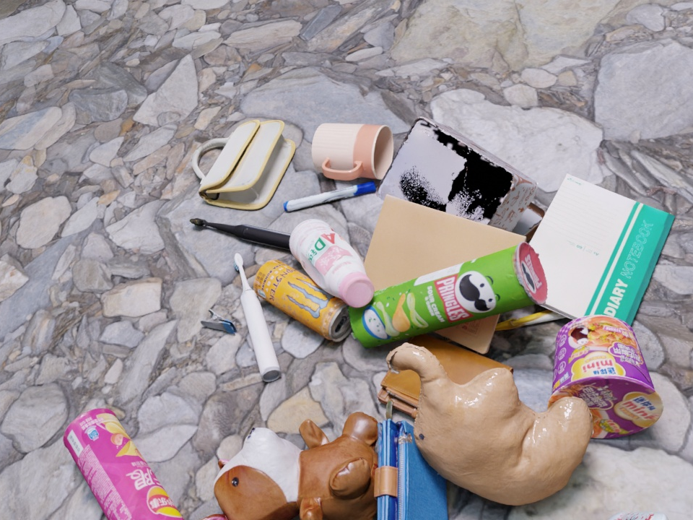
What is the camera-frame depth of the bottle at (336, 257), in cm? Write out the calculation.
Edges: (295, 226), (370, 301)
True span across the line of sight ≈ 13.9 cm
Span in the image = √((370 − 295)² + (301 − 226)²) = 106 px
Focal length ≈ 660 px
Distance from the camera = focal length × true span / span in the image = 660 × 13.9 / 106 = 86.5 cm
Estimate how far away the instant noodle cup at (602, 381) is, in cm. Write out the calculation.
Edges: (605, 315), (605, 439)
True span across the line of sight ≈ 13.3 cm
Span in the image = 439 − 315 = 124 px
Distance from the camera = focal length × true span / span in the image = 660 × 13.3 / 124 = 70.8 cm
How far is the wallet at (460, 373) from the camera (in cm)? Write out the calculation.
Edges: (377, 397), (511, 368)
True span across the line of sight ≈ 16.1 cm
Span in the image = √((511 − 377)² + (397 − 368)²) = 137 px
Distance from the camera = focal length × true span / span in the image = 660 × 16.1 / 137 = 77.6 cm
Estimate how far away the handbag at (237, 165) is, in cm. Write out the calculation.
Edges: (192, 158), (292, 158)
True span across the line of sight ≈ 16.7 cm
Span in the image = 292 − 192 = 100 px
Distance from the camera = focal length × true span / span in the image = 660 × 16.7 / 100 = 110.2 cm
